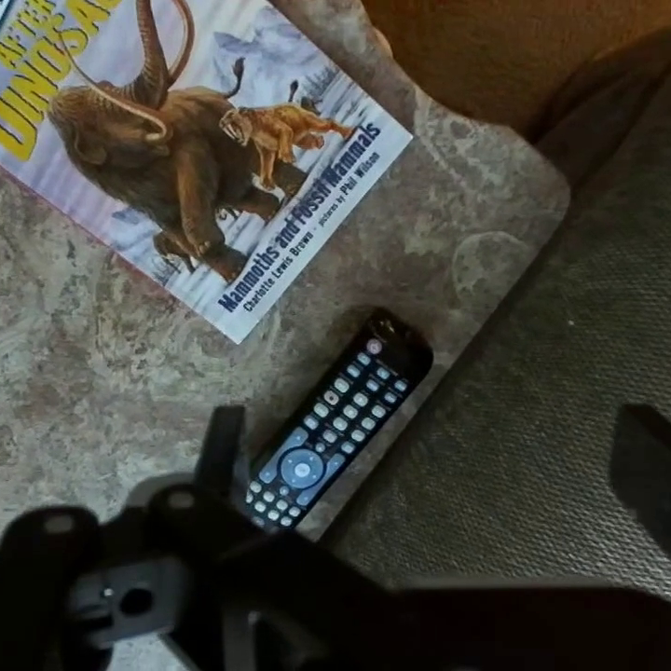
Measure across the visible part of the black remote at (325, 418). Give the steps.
Physical size ≈ 4.6 cm
Edge pixels: (304, 402), (362, 448)
Size in pixels = √((362 − 304)² + (448 − 402)²) = 74 px
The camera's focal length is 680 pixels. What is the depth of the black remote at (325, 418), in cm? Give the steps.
Distance = focal length × physical size / size in pixels = 680 × 4.6 / 74 = 42.3 cm
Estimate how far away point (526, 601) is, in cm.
9.3
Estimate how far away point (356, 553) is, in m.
0.421
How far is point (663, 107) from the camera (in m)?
0.359
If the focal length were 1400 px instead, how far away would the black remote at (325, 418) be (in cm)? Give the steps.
Distance = focal length × physical size / size in pixels = 1400 × 4.6 / 74 = 87.0 cm
